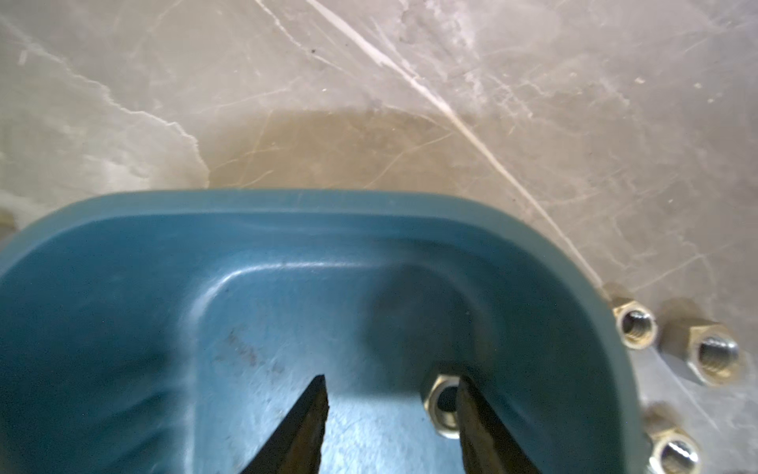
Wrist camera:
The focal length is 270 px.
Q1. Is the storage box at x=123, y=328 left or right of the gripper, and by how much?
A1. left 99 millimetres

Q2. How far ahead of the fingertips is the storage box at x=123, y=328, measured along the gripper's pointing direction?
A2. 11 millimetres

